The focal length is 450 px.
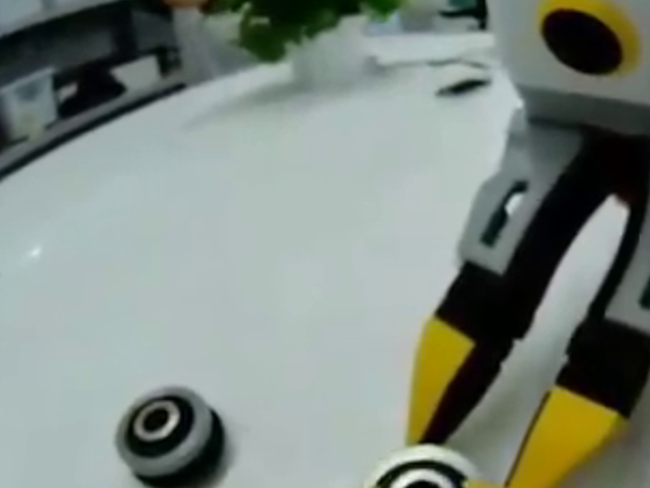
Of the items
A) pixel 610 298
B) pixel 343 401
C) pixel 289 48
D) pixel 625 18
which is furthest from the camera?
pixel 289 48

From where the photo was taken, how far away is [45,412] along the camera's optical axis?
197mm

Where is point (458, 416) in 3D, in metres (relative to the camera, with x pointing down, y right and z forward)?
(0.058, 0.044, 0.140)

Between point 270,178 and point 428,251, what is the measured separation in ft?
0.66

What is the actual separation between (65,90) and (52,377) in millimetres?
2358

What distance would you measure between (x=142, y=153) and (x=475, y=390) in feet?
2.03

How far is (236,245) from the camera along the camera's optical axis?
12.27 inches

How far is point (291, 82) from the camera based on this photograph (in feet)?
3.10

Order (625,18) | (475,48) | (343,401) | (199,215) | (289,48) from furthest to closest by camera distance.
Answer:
(475,48), (289,48), (199,215), (343,401), (625,18)

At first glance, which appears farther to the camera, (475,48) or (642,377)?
(475,48)

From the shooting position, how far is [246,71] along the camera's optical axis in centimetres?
132.7

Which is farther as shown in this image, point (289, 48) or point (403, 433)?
point (289, 48)

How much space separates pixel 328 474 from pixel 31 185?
772 millimetres

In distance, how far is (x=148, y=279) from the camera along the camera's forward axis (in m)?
0.29

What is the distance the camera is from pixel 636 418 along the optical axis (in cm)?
13.2

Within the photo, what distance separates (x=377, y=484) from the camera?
0.400ft

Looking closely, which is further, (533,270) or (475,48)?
(475,48)

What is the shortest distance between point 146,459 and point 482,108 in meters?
0.53

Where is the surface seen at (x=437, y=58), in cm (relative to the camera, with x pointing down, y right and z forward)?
(-41.3, 23.1, 92.7)

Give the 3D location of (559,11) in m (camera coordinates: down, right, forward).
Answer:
(-0.060, 0.055, 0.092)

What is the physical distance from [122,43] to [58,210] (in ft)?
8.25

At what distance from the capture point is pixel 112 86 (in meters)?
2.22

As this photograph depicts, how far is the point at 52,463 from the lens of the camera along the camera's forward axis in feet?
0.55
